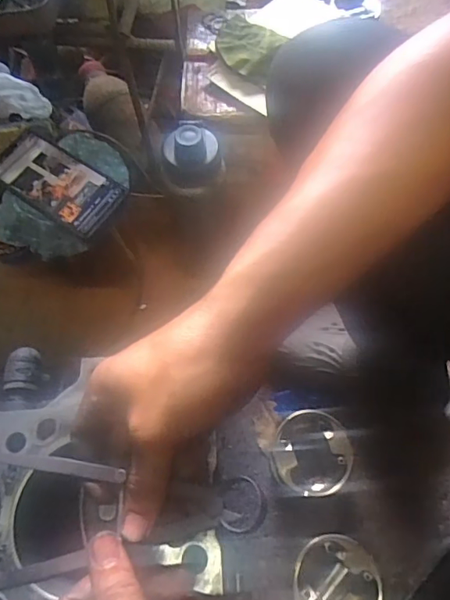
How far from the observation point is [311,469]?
23.90 inches

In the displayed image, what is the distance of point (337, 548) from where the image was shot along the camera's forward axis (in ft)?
1.734

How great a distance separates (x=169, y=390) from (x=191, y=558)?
12.0cm

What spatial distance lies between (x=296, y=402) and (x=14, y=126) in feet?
1.706

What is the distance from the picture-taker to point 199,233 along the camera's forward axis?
30.62 inches

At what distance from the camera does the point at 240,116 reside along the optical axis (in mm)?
681

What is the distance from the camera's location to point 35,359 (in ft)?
1.313

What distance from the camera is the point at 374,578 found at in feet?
1.698

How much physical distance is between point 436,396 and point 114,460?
480 millimetres

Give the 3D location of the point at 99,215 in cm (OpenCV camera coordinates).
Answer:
(-14.1, -9.8, 54.8)

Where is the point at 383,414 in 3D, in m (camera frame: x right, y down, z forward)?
(0.207, 0.147, 0.653)

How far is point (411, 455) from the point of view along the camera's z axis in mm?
640

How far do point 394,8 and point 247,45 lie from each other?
517mm

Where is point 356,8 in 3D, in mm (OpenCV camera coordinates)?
(254, -563, 910)

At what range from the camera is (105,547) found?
0.253m

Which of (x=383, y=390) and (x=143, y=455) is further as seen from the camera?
(x=383, y=390)

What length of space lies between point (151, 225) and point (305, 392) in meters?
0.346

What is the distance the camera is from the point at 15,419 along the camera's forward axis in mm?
345

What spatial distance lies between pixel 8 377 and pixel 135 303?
355 millimetres
